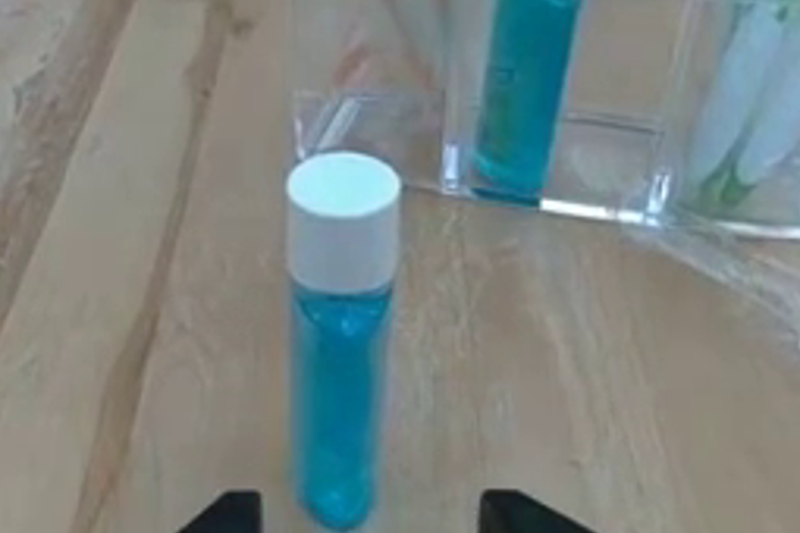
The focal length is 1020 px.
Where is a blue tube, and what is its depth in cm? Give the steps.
Position in the image: (340, 321)
Edge pixels: (296, 407), (381, 407)
Size in pixels = 381 − 296 = 85 px
Real size ≈ 1.8 cm
Depth = focal length × real size / size in pixels = 1020 × 1.8 / 85 = 21.6 cm
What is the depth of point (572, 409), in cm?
26.8
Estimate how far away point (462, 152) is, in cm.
33.9
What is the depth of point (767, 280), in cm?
30.2
